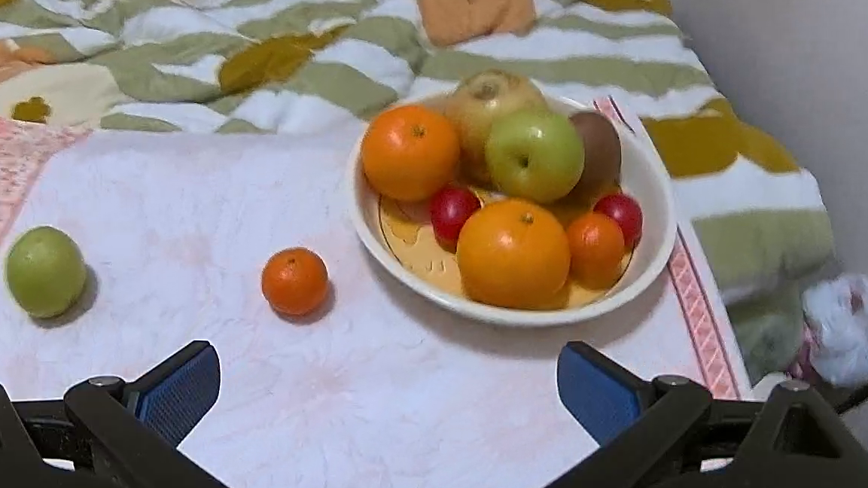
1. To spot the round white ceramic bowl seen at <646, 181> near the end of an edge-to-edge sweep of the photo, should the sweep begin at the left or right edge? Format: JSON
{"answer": "left"}
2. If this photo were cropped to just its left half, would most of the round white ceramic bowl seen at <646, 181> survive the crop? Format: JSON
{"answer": "no"}
